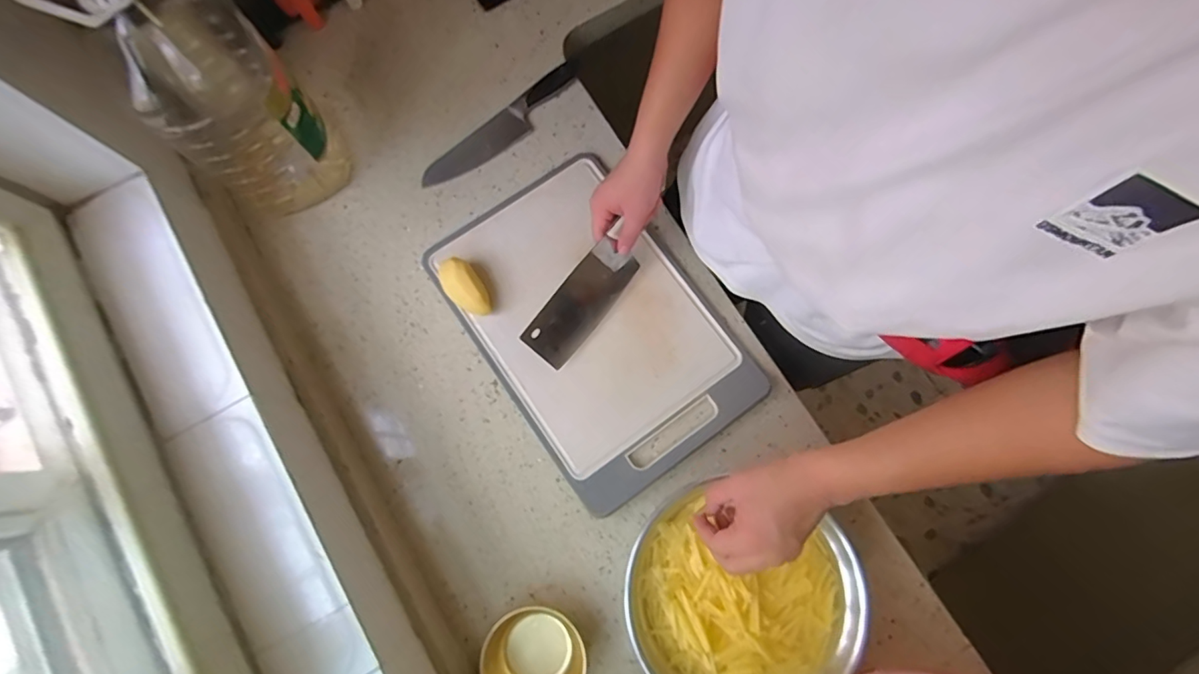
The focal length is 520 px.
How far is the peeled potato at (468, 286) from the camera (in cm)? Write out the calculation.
Edges: (445, 259), (484, 315)
True span parallel to the image plane ≈ 9.0 cm
Span in the image = √((484 - 445)² + (315 - 259)²) = 68 px
Distance from the camera = focal length × true span / span in the image = 520 × 9.0 / 68 = 68.8 cm
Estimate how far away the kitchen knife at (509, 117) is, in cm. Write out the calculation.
Edges: (423, 187), (578, 67)
True span parallel to the image plane ≈ 28.2 cm
Span in the image = √((578 - 423)² + (187 - 67)²) = 196 px
Distance from the camera = focal length × true span / span in the image = 520 × 28.2 / 196 = 74.8 cm
